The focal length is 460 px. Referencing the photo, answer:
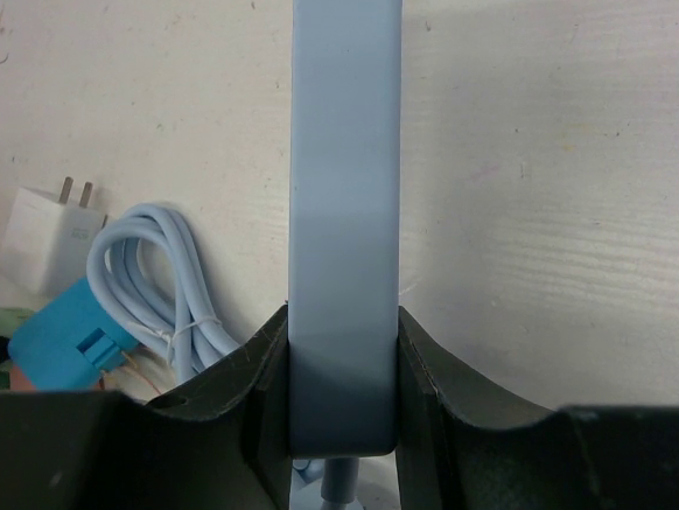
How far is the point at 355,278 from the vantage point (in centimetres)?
10.7

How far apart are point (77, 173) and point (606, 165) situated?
12.24 inches

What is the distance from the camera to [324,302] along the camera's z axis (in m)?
0.108

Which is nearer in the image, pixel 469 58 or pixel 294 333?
pixel 294 333

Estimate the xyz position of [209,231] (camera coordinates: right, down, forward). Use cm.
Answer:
(-7.0, -1.2, 24.8)

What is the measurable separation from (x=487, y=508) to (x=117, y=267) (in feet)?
0.796

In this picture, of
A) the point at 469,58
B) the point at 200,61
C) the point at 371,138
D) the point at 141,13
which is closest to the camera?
the point at 371,138

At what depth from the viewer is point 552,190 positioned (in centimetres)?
17.0

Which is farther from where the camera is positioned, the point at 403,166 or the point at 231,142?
the point at 231,142

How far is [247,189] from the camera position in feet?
0.784

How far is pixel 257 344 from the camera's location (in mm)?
106

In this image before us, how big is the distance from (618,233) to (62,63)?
14.60 inches

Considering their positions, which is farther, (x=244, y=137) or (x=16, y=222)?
(x=16, y=222)

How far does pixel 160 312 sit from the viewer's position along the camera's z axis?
0.243 m

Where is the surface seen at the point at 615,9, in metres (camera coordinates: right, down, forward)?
(0.102, -0.091, 0.167)

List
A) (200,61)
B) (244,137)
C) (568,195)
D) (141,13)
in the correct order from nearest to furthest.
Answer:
(568,195) < (244,137) < (200,61) < (141,13)

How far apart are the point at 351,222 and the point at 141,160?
0.219m

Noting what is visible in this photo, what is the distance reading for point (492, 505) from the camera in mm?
53

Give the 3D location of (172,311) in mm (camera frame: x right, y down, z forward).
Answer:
(-89, 30, 244)

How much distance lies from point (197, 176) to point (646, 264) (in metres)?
0.216

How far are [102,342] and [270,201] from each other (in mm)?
120

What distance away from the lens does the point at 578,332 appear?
160 millimetres

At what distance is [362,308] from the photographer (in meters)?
0.108
